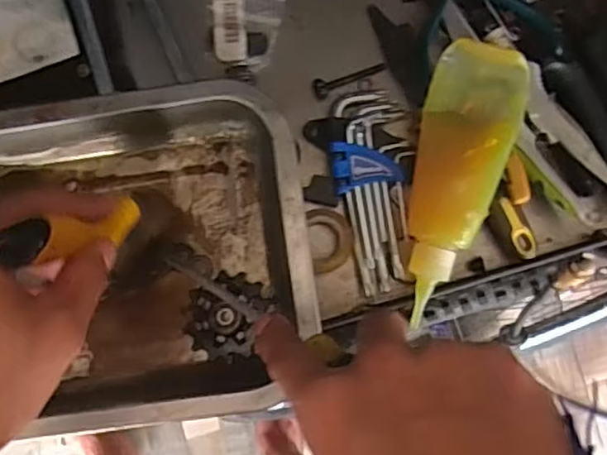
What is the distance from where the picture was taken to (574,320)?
1.124 metres

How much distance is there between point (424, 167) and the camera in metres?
0.416

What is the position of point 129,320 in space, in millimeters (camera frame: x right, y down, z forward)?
(-110, 59, 411)

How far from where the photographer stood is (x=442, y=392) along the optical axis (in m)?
0.215

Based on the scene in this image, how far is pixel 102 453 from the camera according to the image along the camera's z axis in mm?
1160

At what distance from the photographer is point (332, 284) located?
44.3cm

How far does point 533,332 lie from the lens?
118.4cm

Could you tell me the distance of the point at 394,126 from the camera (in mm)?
449

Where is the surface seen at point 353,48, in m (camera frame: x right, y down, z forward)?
(0.034, -0.122, 0.444)

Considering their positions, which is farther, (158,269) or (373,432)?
(158,269)

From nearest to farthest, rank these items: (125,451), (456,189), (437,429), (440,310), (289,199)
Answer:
1. (437,429)
2. (289,199)
3. (456,189)
4. (440,310)
5. (125,451)

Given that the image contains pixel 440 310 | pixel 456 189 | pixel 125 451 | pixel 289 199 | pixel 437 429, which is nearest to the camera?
pixel 437 429

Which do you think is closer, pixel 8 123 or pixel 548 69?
pixel 8 123

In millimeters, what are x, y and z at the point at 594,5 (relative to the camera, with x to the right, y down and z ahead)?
(206, -157, 461)

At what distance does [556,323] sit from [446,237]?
849 mm

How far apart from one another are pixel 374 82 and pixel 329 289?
0.144 metres

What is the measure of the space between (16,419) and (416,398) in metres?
0.156

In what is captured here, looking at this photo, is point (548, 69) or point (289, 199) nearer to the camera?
point (289, 199)

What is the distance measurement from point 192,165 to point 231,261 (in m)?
0.065

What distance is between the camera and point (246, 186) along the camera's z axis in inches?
15.94

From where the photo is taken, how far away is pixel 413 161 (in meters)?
0.420

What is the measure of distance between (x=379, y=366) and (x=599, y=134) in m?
0.297

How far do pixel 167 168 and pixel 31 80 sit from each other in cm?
10.7
